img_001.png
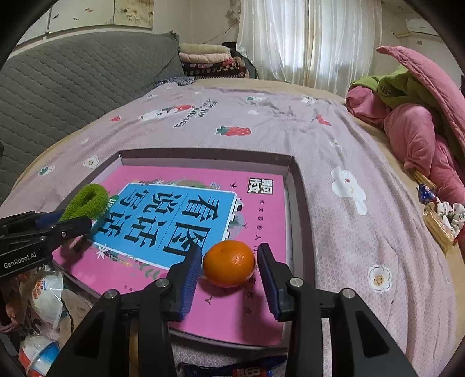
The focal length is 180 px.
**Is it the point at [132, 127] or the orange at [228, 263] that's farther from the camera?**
the point at [132, 127]

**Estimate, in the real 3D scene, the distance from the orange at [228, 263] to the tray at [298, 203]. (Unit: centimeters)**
10.8 cm

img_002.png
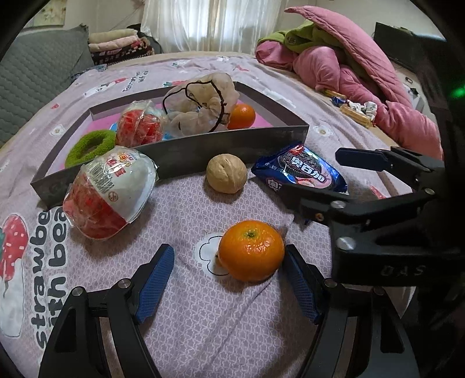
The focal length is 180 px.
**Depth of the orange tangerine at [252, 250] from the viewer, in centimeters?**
9.4 cm

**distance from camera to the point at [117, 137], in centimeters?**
12.7 cm

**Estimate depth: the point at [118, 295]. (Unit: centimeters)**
6.1 cm

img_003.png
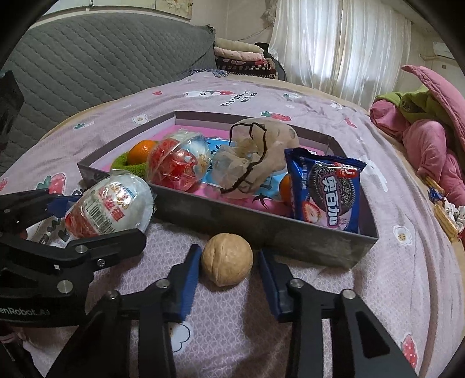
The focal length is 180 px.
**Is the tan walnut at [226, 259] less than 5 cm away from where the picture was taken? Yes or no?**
no

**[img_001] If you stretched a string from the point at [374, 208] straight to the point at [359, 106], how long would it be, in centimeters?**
68.6 cm

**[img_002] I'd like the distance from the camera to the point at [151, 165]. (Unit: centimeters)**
11.9 cm

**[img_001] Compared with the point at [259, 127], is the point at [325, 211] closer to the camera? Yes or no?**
yes

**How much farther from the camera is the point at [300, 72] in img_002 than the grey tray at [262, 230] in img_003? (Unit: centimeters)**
45.7 cm

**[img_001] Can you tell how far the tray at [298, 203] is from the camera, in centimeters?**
18.0 cm

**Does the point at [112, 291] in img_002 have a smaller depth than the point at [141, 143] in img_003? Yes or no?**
yes

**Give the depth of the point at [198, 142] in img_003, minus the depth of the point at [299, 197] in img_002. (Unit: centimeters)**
4.0 cm

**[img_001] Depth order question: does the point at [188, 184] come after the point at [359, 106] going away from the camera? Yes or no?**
no

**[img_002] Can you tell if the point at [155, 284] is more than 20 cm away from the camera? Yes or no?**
no

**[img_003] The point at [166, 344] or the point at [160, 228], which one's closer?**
the point at [166, 344]

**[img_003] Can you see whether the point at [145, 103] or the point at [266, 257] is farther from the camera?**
the point at [145, 103]

